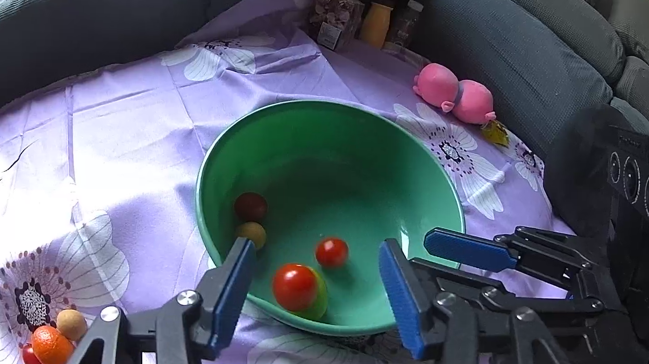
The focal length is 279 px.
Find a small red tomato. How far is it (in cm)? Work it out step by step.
Position in the image: (331, 251)
Edges: (314, 252), (347, 252)
Size in the image = 347 - 314 = 33 px
True size ~ 2.7 cm
Depth = focal length * true size / size in the image = 279 * 2.7 / 33 = 22.8 cm
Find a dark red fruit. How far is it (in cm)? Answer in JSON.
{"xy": [251, 206], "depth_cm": 23.0}
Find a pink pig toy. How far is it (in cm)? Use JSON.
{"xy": [453, 94], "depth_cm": 48.1}
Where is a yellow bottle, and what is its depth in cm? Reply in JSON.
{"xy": [376, 23], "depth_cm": 60.5}
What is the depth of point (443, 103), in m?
0.48
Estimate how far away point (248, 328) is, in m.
0.15
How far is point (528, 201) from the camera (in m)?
0.40
